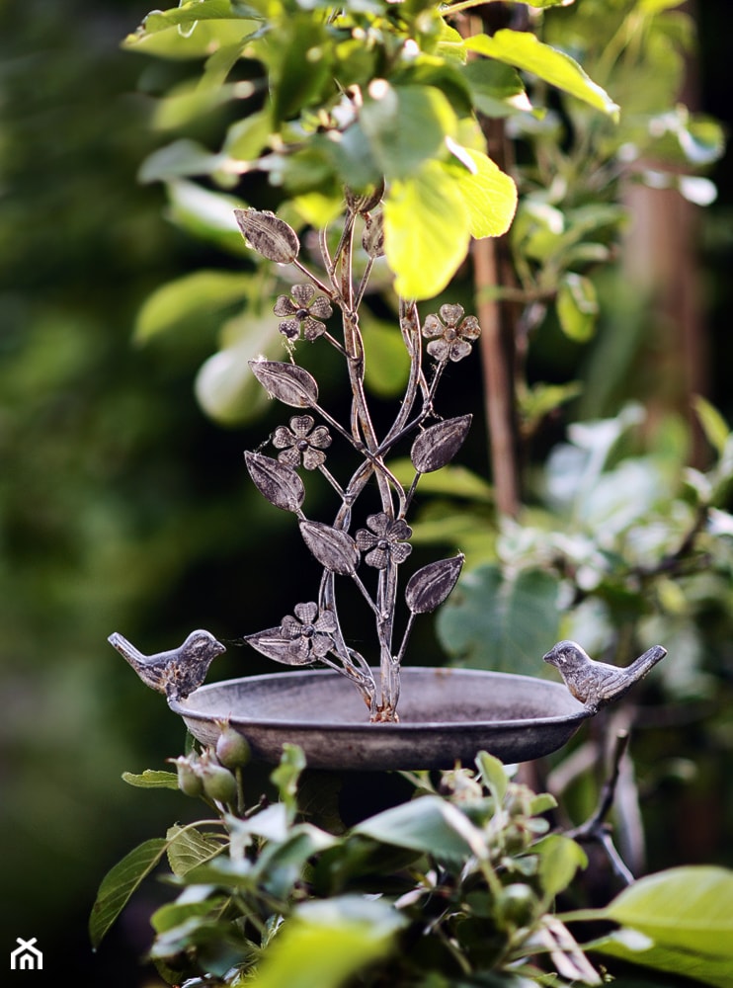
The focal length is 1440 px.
The camera is separated from the decorative metal plant sculpture by 79.0 cm.
The depth of the spot at (432,835) is 64.3 cm.
The metal leaf at (280,647) lies at roughly 78.3 cm from the camera.
The green leaf at (542,65) appears at a camera distance of 75.1 cm.
In this image, the depth of the spot at (271,482) is roughly 78.7 cm.
In this image, the depth of the metal bird figurine at (599,673) is roughly 76.0 cm.
